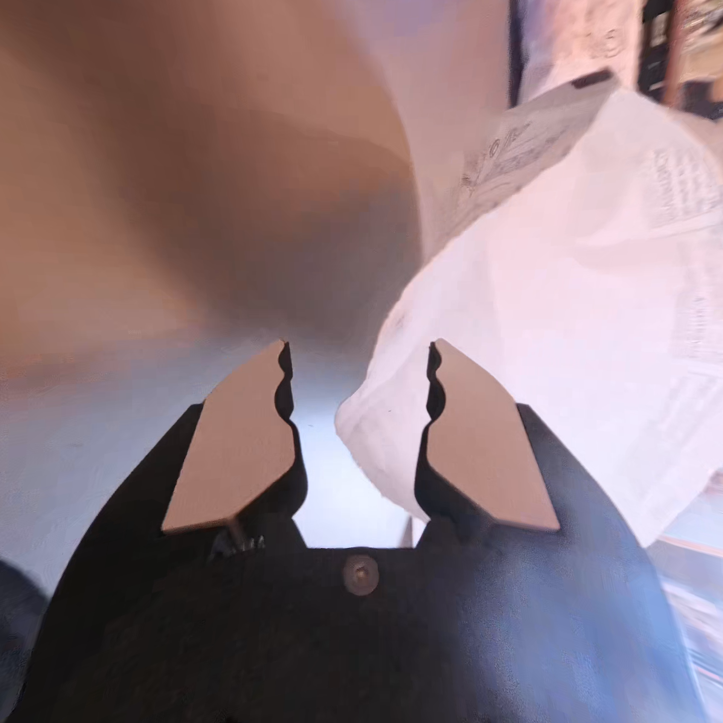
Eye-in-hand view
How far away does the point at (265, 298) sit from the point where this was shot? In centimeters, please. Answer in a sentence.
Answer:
The point at (265, 298) has a depth from the camera of 16.6 centimeters.
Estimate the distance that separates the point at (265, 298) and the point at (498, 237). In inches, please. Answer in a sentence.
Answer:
The vector from the point at (265, 298) to the point at (498, 237) has a length of 4.6 inches.
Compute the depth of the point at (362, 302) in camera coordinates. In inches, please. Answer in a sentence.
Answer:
The point at (362, 302) sits 8.7 inches from the camera.
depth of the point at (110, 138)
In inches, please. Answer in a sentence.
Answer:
Looking through the camera, the point at (110, 138) is about 4.5 inches away.
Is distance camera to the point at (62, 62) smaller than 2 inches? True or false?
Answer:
false
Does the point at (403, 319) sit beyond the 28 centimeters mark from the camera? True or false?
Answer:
false
